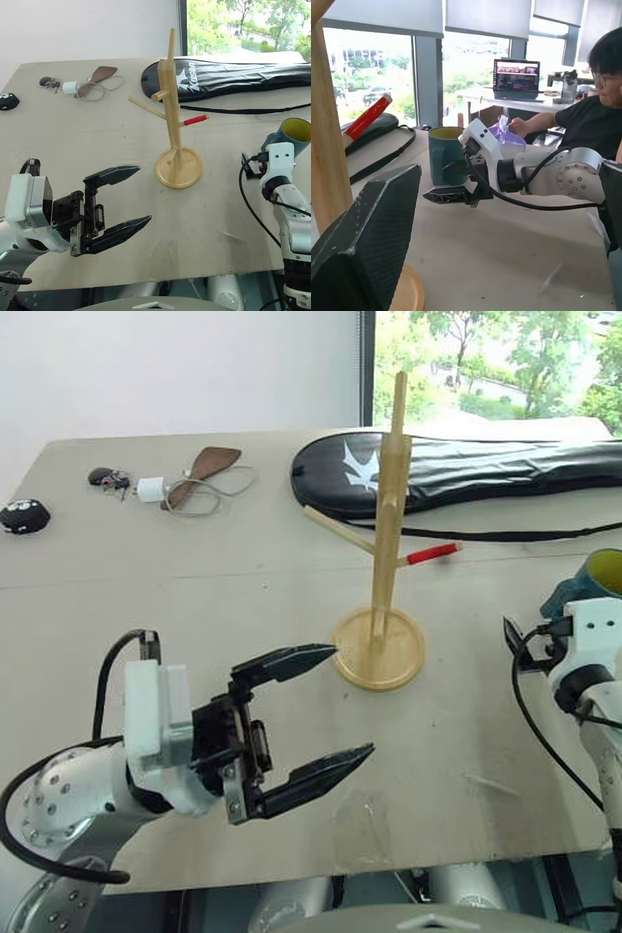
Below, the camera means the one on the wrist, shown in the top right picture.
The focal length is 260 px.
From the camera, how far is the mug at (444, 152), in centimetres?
42.8cm
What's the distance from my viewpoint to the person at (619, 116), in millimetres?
887mm
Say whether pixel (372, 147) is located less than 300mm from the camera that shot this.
no
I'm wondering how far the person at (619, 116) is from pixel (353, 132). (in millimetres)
941mm
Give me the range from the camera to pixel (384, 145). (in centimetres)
64.9cm
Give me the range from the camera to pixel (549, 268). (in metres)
0.302m
